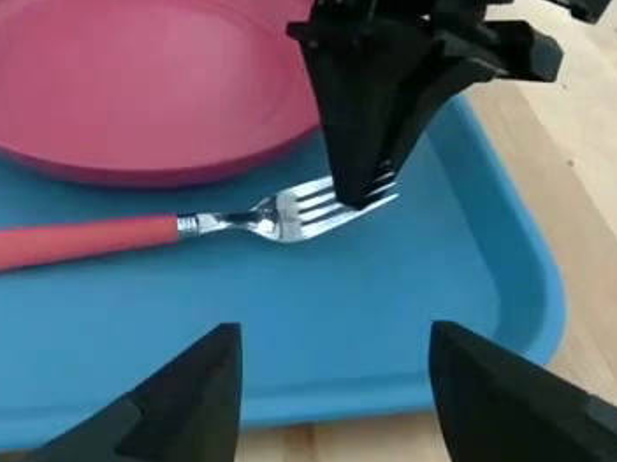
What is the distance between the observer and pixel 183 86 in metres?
0.327

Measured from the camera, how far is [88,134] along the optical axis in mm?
288

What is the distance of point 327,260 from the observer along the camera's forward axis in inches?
10.48

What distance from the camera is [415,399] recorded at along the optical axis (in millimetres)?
206

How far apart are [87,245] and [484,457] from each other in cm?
19.9

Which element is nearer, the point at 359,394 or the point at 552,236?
the point at 359,394

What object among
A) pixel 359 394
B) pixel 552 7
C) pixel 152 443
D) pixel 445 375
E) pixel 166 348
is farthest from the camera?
pixel 552 7

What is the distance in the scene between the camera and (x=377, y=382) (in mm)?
218

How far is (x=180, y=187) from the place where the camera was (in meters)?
0.281

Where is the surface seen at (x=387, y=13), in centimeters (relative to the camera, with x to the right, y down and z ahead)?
(2.9, -7.9, 21.1)

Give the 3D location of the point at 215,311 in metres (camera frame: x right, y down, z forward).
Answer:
(-0.040, 0.034, 0.238)

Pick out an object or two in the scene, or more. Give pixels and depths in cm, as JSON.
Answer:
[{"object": "fork", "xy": [118, 236], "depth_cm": 24.5}]

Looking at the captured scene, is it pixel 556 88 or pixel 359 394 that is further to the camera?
pixel 556 88

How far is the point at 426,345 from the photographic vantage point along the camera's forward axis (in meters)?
0.246

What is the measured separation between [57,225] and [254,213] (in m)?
0.090

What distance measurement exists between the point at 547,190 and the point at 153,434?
309 millimetres

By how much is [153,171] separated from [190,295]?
56mm

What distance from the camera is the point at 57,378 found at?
20.8 centimetres
